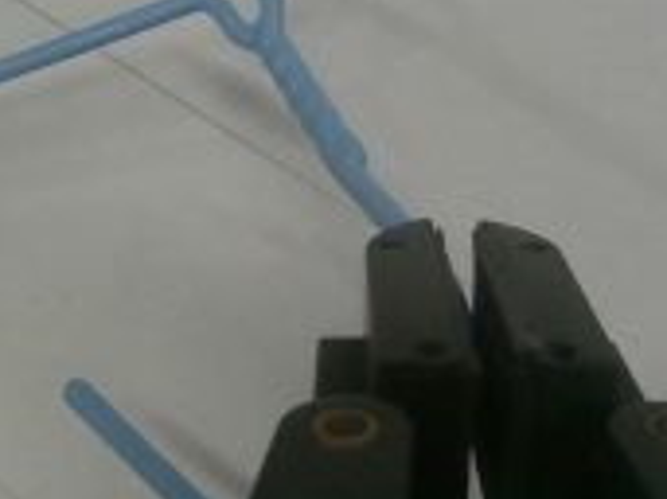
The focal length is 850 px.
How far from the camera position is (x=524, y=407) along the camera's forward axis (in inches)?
2.96

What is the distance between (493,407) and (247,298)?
3.90 inches

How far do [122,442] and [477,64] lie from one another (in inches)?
4.22

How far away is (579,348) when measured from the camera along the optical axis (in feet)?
0.25

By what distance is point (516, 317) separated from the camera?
81 mm

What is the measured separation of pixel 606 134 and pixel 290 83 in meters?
0.07

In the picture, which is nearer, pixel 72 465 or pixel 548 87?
pixel 548 87

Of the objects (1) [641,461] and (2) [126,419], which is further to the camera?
(2) [126,419]

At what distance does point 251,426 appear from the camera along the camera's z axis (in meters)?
0.17

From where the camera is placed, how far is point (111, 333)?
0.18 metres

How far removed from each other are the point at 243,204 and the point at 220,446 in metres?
0.05

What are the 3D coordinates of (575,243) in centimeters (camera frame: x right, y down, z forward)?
(4.6, -0.1, 15.9)

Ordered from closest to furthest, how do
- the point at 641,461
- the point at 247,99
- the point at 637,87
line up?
the point at 641,461
the point at 637,87
the point at 247,99

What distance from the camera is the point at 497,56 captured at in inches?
6.56

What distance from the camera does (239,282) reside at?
0.18 m

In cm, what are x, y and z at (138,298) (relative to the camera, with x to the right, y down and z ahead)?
(-4.1, 1.0, 18.3)

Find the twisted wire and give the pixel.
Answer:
(321, 107)

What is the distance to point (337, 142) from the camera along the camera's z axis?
17.4cm
